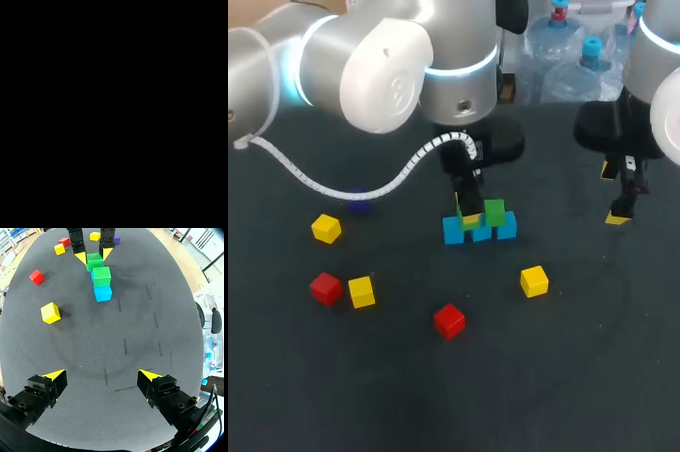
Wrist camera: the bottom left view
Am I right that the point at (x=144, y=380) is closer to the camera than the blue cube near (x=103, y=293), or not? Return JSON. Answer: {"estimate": true}
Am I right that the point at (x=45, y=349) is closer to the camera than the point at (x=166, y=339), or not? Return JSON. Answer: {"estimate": true}
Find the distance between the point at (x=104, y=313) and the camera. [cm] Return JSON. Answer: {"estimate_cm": 19.8}
